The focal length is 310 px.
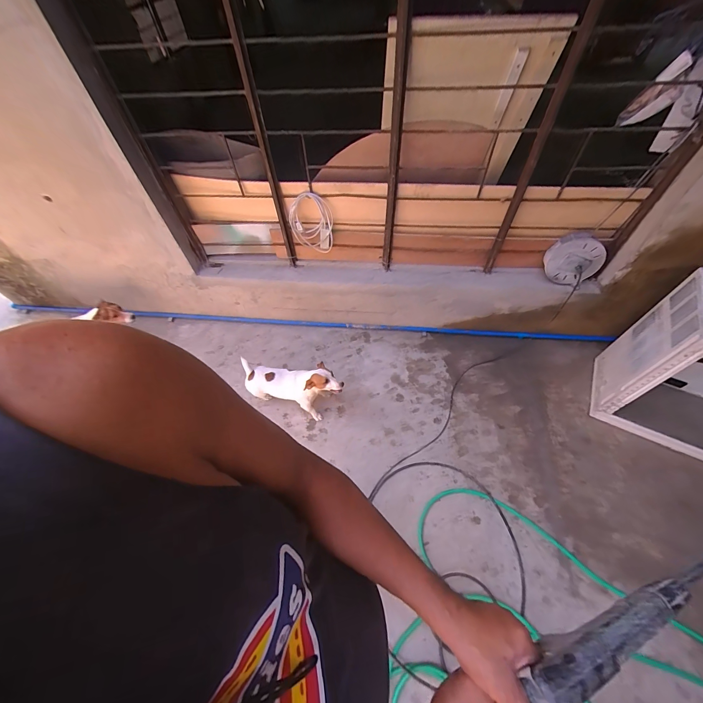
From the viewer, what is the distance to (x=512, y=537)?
1.274 m

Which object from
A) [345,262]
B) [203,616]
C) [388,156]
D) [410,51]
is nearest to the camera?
[203,616]

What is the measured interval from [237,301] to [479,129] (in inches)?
56.59

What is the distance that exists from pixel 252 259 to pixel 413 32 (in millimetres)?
1180

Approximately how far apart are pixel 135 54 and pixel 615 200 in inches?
69.36

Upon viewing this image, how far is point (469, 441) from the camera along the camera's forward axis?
153.2 centimetres

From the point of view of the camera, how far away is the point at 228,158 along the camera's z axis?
4.302 ft

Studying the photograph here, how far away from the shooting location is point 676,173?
44.31 inches

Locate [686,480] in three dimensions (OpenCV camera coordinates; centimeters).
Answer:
(162.1, 62.3, 149.9)

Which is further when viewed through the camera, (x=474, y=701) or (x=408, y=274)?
(x=408, y=274)

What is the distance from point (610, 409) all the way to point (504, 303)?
0.700 metres

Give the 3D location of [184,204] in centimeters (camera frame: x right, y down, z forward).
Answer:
(-77.7, -68.6, 144.5)

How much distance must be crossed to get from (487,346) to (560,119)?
110.9 centimetres

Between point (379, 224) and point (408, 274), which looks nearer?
point (379, 224)

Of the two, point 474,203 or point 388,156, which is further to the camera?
point 474,203

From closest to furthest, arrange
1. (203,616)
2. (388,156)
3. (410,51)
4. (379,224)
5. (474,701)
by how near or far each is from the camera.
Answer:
(203,616)
(474,701)
(410,51)
(388,156)
(379,224)

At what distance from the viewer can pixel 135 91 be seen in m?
1.068

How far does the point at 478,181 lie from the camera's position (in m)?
1.259

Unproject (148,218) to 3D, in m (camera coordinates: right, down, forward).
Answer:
(-0.913, -0.596, 1.393)

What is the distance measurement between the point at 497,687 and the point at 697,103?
1.648 metres

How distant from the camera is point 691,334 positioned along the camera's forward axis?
1.082 m

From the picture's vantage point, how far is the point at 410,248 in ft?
5.170

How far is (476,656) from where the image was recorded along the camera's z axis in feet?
1.082
